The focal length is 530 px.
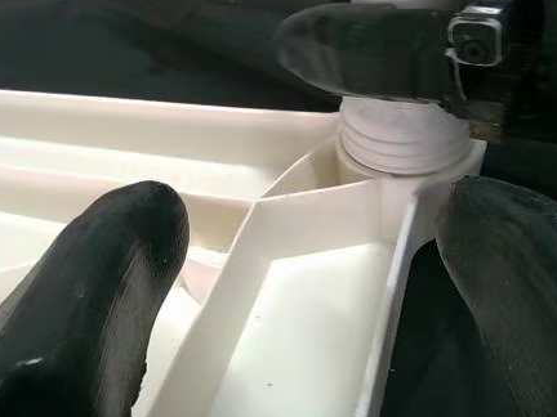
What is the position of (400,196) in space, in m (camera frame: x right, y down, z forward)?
(0.040, -0.004, 0.174)

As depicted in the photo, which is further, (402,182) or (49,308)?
(402,182)

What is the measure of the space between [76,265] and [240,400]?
103 millimetres

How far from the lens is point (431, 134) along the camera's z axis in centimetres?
16.4

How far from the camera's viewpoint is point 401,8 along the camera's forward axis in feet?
0.445

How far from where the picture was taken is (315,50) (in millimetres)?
153

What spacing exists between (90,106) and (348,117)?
0.400 ft

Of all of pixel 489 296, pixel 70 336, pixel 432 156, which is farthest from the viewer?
pixel 432 156

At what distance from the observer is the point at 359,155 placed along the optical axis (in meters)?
0.178

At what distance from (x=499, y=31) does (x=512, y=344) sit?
70 mm

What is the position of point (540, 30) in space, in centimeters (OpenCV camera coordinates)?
(6.1, -4.1, 11.9)

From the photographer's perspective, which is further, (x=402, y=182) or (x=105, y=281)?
(x=402, y=182)

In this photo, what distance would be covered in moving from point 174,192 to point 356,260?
9.8cm

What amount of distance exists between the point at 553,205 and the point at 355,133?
0.340ft

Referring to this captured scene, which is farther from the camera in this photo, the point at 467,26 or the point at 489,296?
the point at 467,26

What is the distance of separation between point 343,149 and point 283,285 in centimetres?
5.2

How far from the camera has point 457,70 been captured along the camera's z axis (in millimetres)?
127

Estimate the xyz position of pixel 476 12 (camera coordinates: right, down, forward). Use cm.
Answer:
(4.4, -4.4, 11.5)

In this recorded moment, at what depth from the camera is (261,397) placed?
0.156 meters

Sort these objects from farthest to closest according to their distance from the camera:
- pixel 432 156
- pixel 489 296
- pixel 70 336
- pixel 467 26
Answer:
pixel 432 156, pixel 467 26, pixel 489 296, pixel 70 336

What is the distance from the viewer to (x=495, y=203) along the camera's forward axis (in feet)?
0.268

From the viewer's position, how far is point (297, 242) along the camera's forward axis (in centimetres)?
18.5

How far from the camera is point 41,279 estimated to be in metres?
0.065
